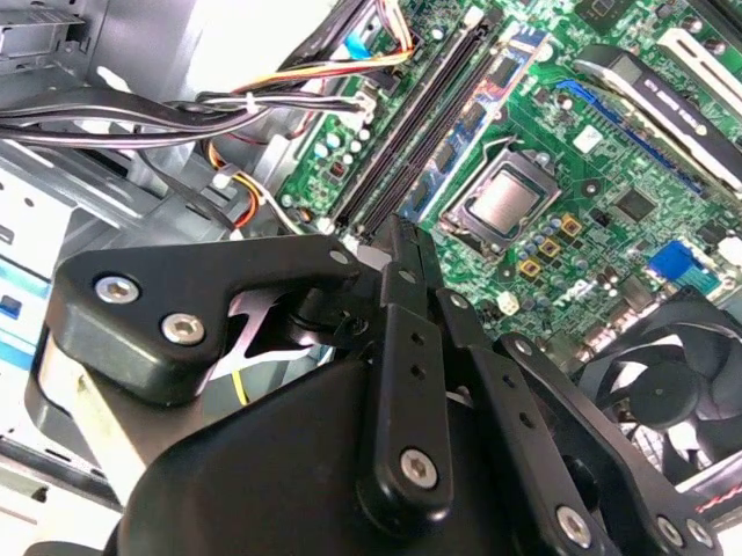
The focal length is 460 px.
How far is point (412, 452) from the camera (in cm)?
6.8
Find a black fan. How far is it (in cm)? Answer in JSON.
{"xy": [684, 350], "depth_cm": 24.0}
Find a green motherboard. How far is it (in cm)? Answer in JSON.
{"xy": [604, 209], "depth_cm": 28.6}
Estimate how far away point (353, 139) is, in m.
0.271
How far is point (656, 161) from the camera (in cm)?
26.8
